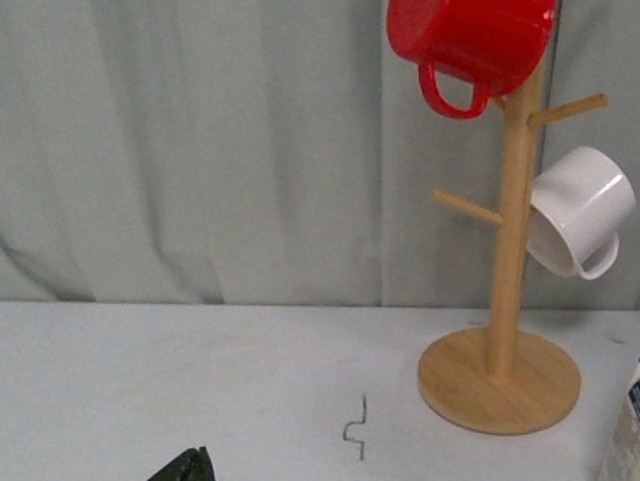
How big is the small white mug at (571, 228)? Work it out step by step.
Actual size ≈ 9.0 cm
Edge pixels: (555, 274), (599, 151)
Apparent size = √((599 - 555)² + (274 - 151)²) = 131 px
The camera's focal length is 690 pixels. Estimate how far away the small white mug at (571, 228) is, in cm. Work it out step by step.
Depth = focal length · actual size / apparent size = 690 · 9.0 / 131 = 47.4 cm
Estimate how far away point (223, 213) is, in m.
0.552
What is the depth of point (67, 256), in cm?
58.9
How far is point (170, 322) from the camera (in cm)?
60.9
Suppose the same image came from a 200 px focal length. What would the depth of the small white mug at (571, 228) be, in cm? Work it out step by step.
Depth = focal length · actual size / apparent size = 200 · 9.0 / 131 = 13.7 cm
